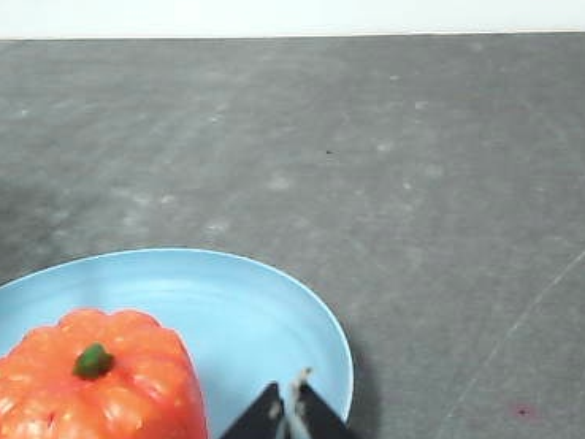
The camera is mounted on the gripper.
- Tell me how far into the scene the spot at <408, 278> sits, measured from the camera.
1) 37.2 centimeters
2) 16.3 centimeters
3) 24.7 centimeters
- 1
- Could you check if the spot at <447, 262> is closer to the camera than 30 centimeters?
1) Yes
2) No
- 2
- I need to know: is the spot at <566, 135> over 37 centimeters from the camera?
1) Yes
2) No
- 1
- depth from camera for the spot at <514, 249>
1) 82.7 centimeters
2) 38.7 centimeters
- 2
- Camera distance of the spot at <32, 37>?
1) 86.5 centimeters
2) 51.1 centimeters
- 1
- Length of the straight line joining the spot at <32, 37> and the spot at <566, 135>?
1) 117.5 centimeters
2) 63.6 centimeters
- 2
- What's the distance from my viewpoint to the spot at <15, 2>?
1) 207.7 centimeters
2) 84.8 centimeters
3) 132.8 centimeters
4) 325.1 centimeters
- 2
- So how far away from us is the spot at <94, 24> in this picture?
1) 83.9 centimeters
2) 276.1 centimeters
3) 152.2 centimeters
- 1
